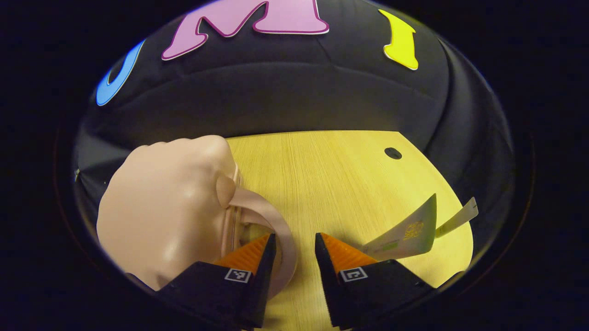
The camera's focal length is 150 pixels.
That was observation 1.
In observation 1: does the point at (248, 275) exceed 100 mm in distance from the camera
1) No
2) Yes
1) No
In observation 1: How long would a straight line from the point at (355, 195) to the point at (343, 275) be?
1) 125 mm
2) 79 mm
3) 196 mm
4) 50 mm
3) 196 mm
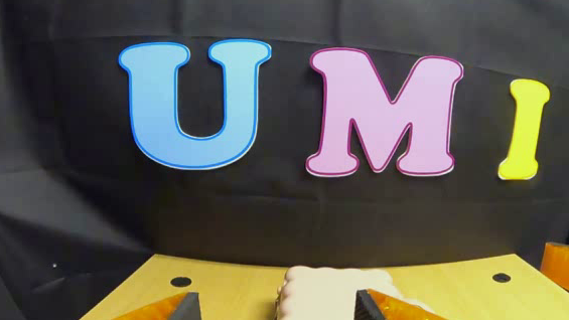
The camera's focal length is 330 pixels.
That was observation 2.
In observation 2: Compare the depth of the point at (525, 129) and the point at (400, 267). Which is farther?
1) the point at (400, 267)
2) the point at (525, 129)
1) the point at (400, 267)
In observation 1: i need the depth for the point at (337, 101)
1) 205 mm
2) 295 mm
2) 295 mm
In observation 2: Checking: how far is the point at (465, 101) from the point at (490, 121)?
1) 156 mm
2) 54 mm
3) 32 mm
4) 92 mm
4) 92 mm
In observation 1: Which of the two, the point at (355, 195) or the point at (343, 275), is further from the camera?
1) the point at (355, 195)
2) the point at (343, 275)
1) the point at (355, 195)
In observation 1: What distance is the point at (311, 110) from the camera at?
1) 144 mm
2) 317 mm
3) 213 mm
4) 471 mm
2) 317 mm
